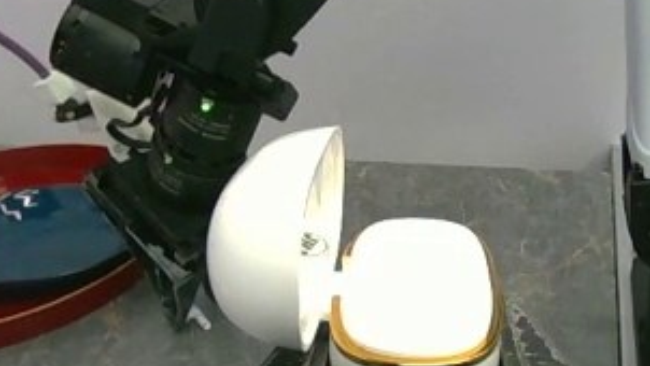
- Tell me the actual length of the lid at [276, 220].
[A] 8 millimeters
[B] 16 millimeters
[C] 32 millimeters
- C
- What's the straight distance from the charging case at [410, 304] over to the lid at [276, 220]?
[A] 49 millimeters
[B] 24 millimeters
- B
